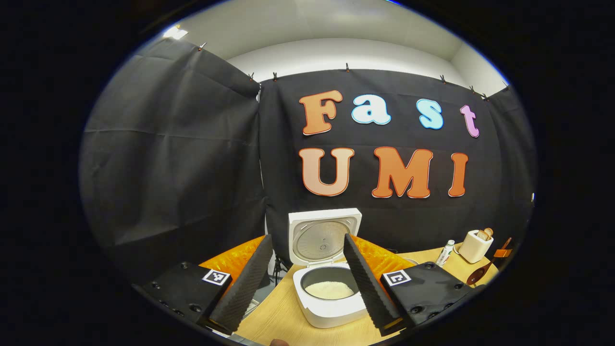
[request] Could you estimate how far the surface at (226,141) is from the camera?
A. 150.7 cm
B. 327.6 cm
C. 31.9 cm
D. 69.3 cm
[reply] D.
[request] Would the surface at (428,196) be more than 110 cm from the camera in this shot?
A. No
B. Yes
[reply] A.
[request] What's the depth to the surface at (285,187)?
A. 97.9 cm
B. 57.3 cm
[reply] A.
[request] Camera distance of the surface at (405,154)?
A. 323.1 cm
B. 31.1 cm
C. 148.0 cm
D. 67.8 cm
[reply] D.
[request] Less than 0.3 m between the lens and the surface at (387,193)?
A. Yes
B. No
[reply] B.
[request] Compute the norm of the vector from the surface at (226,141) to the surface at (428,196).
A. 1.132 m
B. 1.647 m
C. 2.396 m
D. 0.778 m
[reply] A.
